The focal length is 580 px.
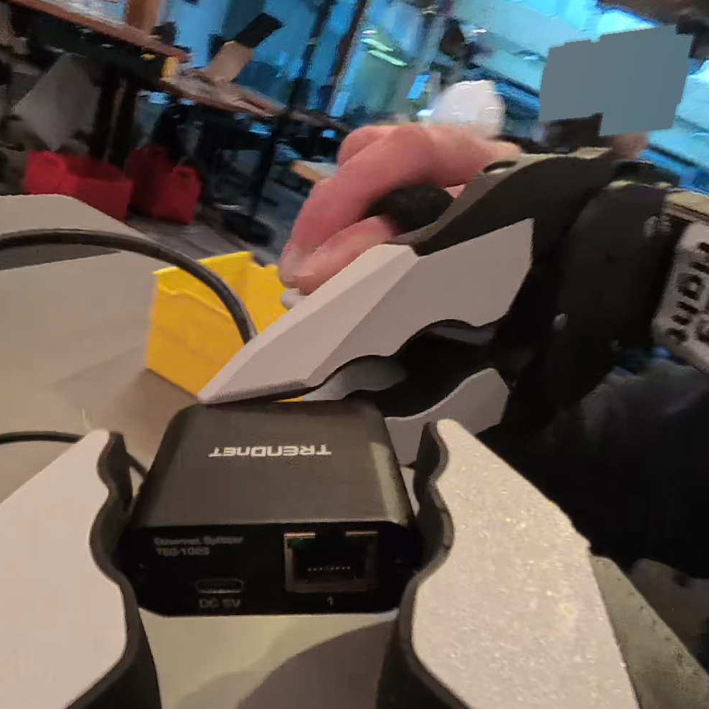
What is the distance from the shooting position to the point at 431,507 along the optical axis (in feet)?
0.322

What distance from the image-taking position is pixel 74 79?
11.393ft

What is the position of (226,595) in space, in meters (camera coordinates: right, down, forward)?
(-0.022, 0.042, 0.091)

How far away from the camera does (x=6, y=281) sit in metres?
0.639

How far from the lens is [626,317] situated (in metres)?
0.219

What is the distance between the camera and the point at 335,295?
15.2cm

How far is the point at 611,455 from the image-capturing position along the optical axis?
0.393 m

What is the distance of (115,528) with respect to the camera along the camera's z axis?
0.300ft

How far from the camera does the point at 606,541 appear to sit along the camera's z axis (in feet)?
1.331

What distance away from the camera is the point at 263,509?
0.093m
